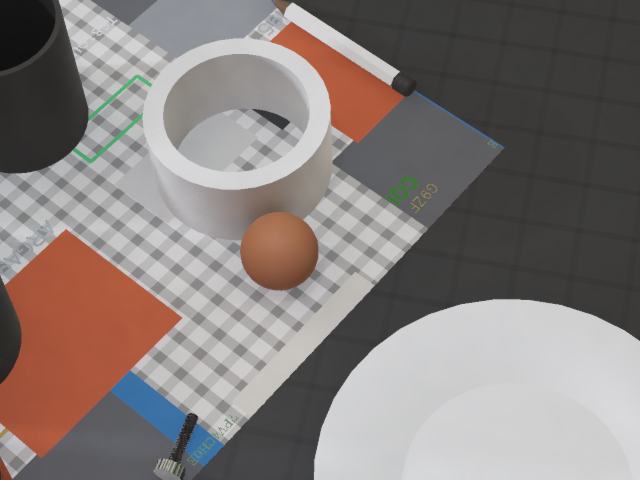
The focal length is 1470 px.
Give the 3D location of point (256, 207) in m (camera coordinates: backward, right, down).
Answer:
(-0.747, -0.032, -0.017)

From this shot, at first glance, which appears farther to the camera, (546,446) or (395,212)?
(395,212)

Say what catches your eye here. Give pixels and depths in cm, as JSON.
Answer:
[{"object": "ball", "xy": [279, 251], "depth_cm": 72.4}]

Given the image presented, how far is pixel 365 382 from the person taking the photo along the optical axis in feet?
2.335

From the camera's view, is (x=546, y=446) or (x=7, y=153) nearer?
(x=546, y=446)

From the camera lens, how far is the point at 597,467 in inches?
27.35

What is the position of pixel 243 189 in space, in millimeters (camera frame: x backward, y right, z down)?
(-732, -38, -25)

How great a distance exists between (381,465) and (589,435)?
0.332 ft

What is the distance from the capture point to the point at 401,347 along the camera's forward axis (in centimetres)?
72.1

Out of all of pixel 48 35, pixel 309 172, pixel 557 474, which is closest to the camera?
pixel 557 474

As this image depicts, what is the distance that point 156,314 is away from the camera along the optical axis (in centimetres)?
75.0

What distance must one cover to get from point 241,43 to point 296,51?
0.064 meters

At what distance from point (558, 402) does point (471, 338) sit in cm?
5.2

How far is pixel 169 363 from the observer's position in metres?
0.735

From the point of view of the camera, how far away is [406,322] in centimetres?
74.4

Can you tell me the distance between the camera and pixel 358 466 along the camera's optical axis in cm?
69.1

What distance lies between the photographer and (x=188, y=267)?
2.508 ft

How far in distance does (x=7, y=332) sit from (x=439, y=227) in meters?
0.228
